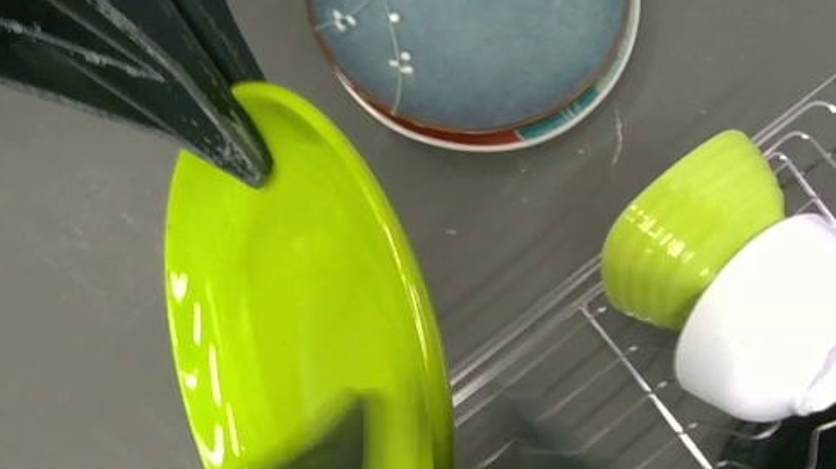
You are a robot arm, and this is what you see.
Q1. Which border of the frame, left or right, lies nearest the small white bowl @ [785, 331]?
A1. right

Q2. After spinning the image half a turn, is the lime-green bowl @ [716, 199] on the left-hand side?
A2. yes

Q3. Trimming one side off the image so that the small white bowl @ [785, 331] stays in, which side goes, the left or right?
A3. left

